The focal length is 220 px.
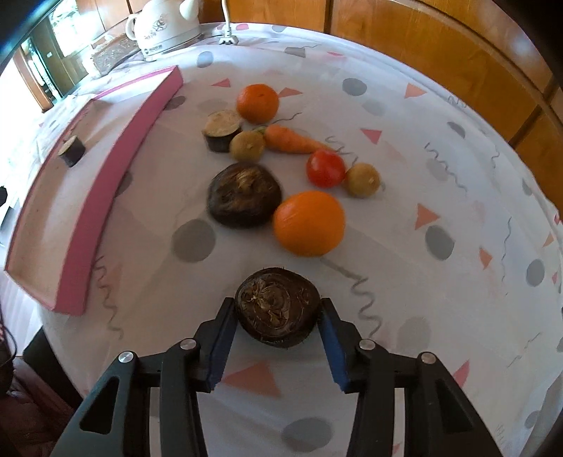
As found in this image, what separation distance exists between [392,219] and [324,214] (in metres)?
0.072

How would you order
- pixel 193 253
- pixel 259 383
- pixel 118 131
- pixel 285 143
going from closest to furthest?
pixel 259 383 → pixel 193 253 → pixel 285 143 → pixel 118 131

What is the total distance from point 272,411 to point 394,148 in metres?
0.237

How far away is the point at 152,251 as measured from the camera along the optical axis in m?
0.134

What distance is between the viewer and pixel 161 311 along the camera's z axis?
0.393 feet

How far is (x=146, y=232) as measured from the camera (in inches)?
5.46

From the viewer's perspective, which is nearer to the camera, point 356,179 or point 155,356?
point 155,356

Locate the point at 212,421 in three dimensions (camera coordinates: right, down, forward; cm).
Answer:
(-3.9, 10.7, 9.5)

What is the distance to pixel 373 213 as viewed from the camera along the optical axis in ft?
0.483

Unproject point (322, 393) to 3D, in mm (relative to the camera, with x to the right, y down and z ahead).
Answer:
(27, 87, 104)

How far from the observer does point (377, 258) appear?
0.445 ft

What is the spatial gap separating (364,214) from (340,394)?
0.123 meters

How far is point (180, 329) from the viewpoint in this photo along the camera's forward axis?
0.117 m

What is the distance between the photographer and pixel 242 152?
0.147 metres

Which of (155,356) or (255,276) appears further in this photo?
(255,276)

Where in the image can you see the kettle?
(165,26)

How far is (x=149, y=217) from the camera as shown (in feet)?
0.469

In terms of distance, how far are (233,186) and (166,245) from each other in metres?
0.063
